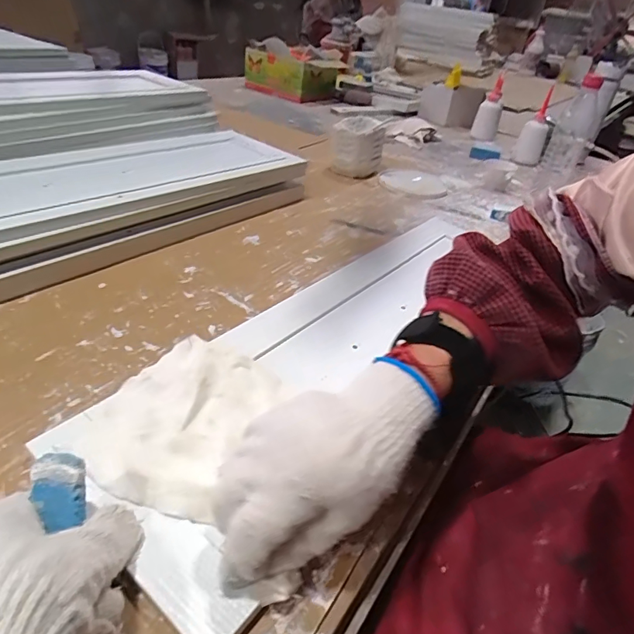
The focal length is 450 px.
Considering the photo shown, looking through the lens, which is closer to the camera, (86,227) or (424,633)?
(424,633)

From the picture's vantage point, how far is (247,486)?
0.22 m

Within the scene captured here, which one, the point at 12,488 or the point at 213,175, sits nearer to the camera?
the point at 12,488

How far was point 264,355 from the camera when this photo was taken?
39.1 cm

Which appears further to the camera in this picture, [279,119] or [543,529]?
[279,119]

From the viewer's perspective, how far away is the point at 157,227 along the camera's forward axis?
0.53 metres

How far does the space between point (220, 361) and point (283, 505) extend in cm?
14.9

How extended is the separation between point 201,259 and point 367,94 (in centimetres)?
109.3

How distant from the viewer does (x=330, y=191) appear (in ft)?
2.48

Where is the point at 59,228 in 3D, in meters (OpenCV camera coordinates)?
(-0.253, -0.087, 0.441)

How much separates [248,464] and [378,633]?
0.547ft

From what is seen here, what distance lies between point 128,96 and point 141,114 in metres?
0.03

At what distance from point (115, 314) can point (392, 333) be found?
26.7 centimetres

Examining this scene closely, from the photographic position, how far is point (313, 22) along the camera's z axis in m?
2.12

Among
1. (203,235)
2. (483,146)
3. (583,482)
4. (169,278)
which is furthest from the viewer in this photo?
(483,146)

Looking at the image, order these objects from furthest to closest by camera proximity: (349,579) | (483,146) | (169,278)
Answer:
(483,146) → (169,278) → (349,579)

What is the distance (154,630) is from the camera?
0.23 m

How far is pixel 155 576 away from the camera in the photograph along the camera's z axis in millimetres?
239

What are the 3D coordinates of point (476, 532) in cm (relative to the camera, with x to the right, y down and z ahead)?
(11.8, 15.9, 33.2)

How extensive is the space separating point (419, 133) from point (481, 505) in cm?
98.5

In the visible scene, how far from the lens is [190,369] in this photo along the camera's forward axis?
32.8 centimetres

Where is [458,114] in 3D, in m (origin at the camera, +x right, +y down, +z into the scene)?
(0.413, -0.591, 1.308)

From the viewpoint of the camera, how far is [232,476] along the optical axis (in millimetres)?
235
